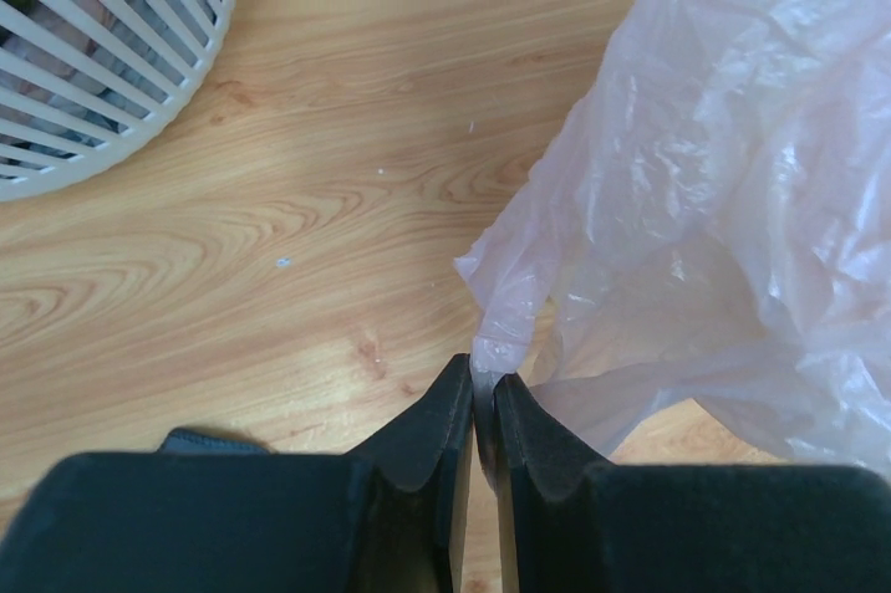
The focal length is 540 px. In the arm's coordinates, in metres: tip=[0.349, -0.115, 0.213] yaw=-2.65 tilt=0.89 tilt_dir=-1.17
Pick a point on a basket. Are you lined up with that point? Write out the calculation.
Basket: pixel (77, 73)
Where the gripper would land if lowered vertically: (451, 336)
Gap right in the image ~ -0.154 m
Gap up in the image ~ 0.106 m
Image right, in the arm's axes = (cos(yaw), sin(yaw)) = (cos(-2.65), sin(-2.65)) = (-0.882, -0.472)
Image up, in the arm's axes = (-sin(yaw), cos(yaw)) = (0.472, -0.882)
Move = gap right * image right + gap up * image up = -0.154 * (-0.882, -0.472) + 0.106 * (0.472, -0.882) = (0.186, -0.021) m
Goal = tip + move = (0.349, -0.115) + (0.186, -0.021) = (0.535, -0.136) m
Distance to move = sqrt(0.186**2 + (-0.021)**2) = 0.187 m
Lined up (within 0.02 m)? 0.187 >= 0.02, so no
